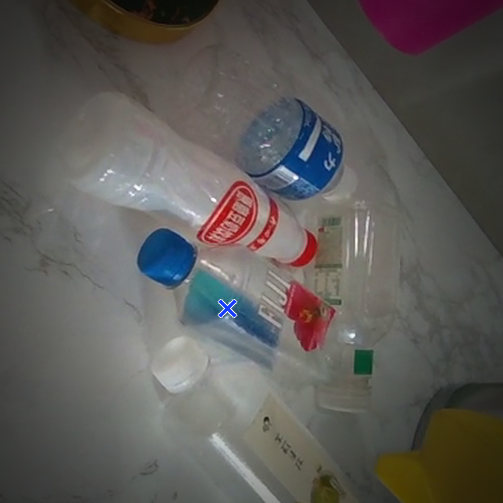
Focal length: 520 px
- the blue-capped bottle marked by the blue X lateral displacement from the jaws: 2.1 centimeters to the right
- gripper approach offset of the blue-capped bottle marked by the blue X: 19.2 centimeters
